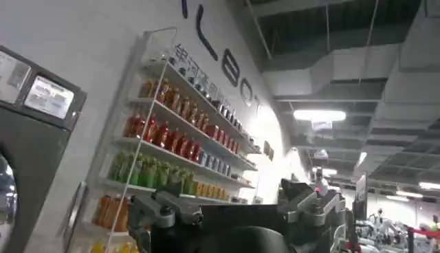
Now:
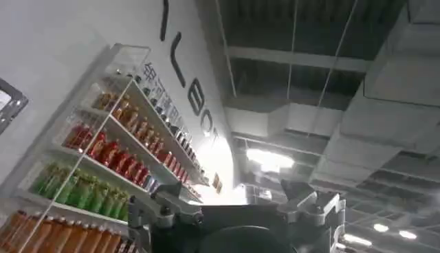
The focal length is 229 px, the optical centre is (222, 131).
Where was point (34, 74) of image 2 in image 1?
[85, 77]
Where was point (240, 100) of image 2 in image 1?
[277, 61]
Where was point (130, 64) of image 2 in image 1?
[162, 48]
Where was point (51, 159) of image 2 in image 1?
[117, 148]
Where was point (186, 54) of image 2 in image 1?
[213, 26]
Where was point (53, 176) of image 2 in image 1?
[122, 163]
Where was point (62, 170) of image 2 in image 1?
[128, 157]
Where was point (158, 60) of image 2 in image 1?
[186, 38]
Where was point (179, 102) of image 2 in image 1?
[215, 77]
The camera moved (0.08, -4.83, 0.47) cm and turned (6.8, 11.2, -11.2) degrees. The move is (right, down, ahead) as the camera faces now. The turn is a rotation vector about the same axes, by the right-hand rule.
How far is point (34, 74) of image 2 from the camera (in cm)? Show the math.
Same point in image 1: (85, 77)
Lens distortion: small
Corrected for the turn = (85, 77) rotated by (-6.8, -11.2, 11.2) degrees = (34, 66)
Parallax in y = 66 - 74 = -8 px, too small to triangulate
Depth by eye ~ 138.5 cm
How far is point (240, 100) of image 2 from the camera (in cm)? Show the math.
Same point in image 1: (277, 61)
Lens distortion: small
Corrected for the turn = (277, 61) rotated by (-6.8, -11.2, 11.2) degrees = (240, 98)
Parallax in y = 98 - 100 = -2 px, too small to triangulate
Depth by eye ~ 508.2 cm
